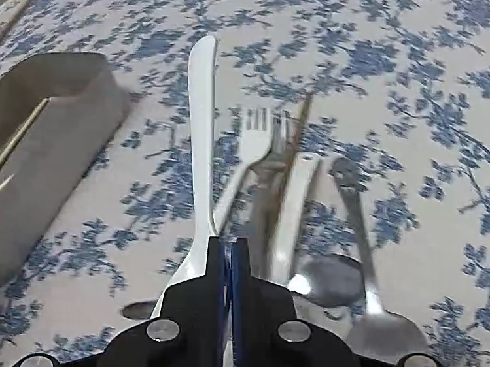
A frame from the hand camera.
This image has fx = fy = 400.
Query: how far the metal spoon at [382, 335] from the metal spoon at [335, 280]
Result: 1.7 inches.
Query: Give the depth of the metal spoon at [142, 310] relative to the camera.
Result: 8.5 inches.
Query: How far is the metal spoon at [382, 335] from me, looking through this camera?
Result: 7.2 inches.
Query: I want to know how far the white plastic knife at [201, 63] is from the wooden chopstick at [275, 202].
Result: 4.5 inches.
